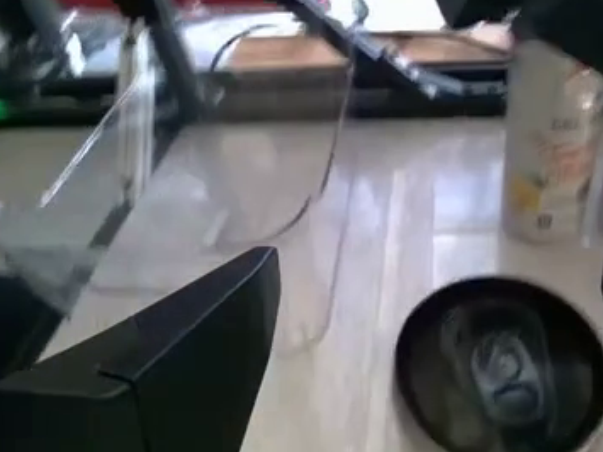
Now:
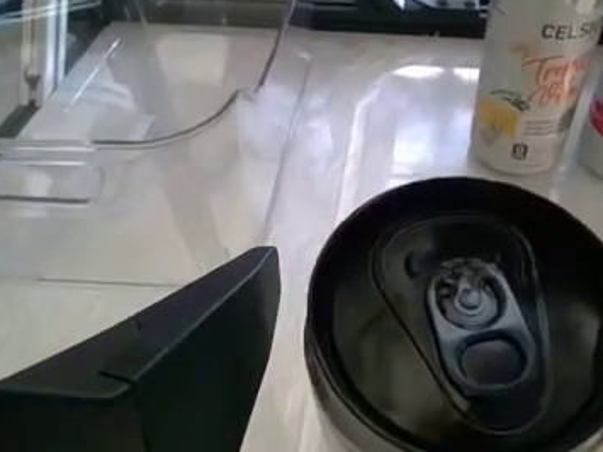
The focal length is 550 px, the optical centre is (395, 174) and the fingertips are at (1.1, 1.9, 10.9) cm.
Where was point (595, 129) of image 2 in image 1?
out of view
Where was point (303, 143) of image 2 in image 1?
[358, 222]
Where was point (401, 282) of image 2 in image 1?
[454, 350]
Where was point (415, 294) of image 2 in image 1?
[463, 359]
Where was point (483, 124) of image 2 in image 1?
[510, 198]
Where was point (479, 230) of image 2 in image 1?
[507, 312]
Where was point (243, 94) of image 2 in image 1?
[312, 200]
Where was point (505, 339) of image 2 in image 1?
[524, 388]
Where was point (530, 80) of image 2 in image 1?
[547, 163]
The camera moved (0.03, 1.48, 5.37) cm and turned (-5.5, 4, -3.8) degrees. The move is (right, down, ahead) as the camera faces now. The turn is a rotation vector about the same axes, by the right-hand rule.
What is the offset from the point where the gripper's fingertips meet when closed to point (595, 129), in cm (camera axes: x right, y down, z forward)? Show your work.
Same point in image 1: out of view, so can't triangulate
Estimated depth ≈ 31.3 cm
Right of the camera = (x − centre x) × depth ÷ focal length = (595 − 395) × 31.3 ÷ 550 = 11.4 cm
Down from the camera = (y − centre y) × depth ÷ focal length = (129 − 174) × 31.3 ÷ 550 = -2.6 cm
From the fingertips = (right, down, depth) − fingertips = (11.4, -2.6, 31.3) − (1.1, 1.9, 10.9) = (10.3, -4.5, 20.4) cm
Would closing now pinch that exact spot? no
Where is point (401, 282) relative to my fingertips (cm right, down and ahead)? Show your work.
Same point in image 1: (454, 350)
Lens distortion: small, but there's too little parallax to triangulate reliably
Estimated depth ≈ 9.9 cm
Right of the camera = (x − centre x) × depth ÷ focal length = (401 − 395) × 9.9 ÷ 550 = 0.1 cm
Down from the camera = (y − centre y) × depth ÷ focal length = (282 − 174) × 9.9 ÷ 550 = 1.9 cm
From the fingertips = (right, down, depth) − fingertips = (0.1, 1.9, 9.9) − (1.1, 1.9, 10.9) = (-1.0, 0.0, -1.0) cm
Would closing now pinch that exact spot? yes
